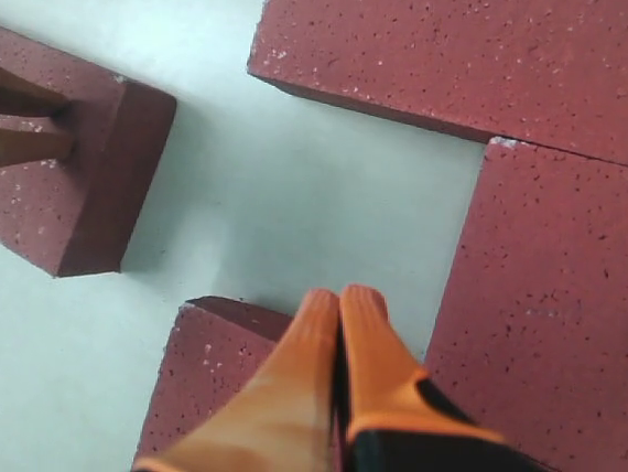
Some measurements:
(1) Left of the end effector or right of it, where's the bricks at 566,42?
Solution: Right.
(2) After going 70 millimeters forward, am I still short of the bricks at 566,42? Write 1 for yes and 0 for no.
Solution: 1
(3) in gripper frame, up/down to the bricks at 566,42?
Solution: 49 millimeters up.
